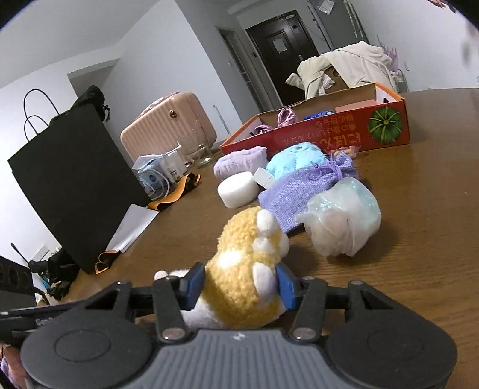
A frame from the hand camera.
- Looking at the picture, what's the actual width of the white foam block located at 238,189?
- 5.7 cm.
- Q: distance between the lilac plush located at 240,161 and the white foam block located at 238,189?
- 5.3 cm.
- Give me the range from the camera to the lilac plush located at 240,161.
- 34.6 cm.
